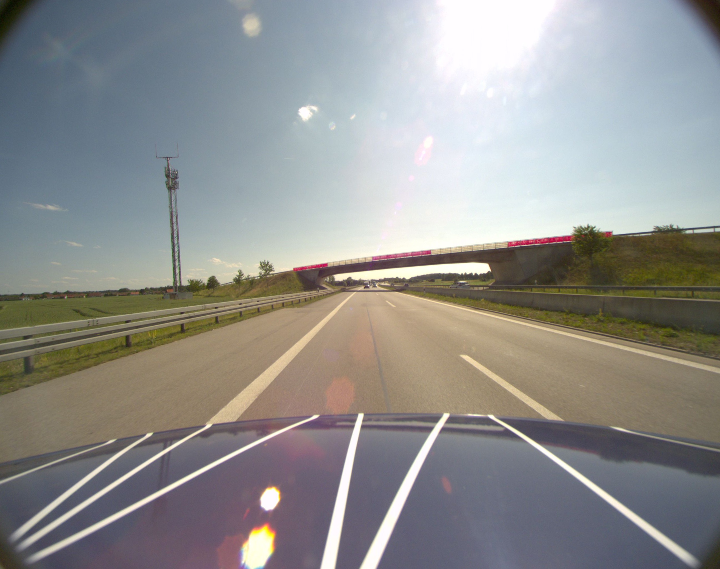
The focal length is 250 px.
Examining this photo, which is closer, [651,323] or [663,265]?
[651,323]

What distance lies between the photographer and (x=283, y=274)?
72942 millimetres

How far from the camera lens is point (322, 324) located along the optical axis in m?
10.6

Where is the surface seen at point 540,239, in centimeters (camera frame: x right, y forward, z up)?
(3021, 4255, 800)

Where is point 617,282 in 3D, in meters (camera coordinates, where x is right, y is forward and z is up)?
(30.93, 30.49, 0.58)

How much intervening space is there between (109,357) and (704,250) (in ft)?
182

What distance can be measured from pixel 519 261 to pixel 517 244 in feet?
9.65

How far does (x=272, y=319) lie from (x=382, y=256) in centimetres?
4636

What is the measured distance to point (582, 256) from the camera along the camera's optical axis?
122ft

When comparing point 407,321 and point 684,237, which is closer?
point 407,321

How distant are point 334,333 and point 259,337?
2459 millimetres

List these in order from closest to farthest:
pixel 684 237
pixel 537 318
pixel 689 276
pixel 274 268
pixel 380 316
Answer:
pixel 537 318 < pixel 380 316 < pixel 689 276 < pixel 684 237 < pixel 274 268

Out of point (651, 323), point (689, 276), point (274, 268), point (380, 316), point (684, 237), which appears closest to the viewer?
point (651, 323)

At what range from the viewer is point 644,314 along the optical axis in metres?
7.27

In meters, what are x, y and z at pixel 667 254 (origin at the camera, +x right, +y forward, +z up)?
(38.89, 32.10, 4.09)

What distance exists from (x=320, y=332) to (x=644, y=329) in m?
9.44

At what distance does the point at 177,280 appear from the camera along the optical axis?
6907 cm

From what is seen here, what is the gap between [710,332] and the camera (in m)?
5.83

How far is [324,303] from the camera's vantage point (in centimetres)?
2260

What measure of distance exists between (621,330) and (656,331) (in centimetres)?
67

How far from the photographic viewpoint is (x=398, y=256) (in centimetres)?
5542

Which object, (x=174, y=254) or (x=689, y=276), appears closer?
(x=689, y=276)

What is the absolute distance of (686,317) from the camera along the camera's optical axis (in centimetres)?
633
